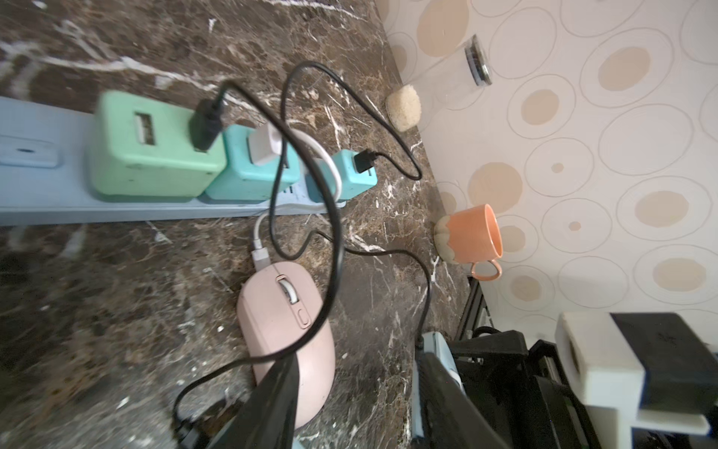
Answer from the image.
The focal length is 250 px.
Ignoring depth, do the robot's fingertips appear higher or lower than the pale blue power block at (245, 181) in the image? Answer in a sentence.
In the image, the robot's fingertips appear lower than the pale blue power block at (245, 181).
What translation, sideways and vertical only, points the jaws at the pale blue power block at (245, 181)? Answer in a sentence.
To aim the arm at the pale blue power block at (245, 181), jog it 2.1 inches left and 2.0 inches up.
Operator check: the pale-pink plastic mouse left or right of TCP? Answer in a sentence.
For alignment with the pale-pink plastic mouse, the direction of travel is left.
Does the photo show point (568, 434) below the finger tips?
Yes.
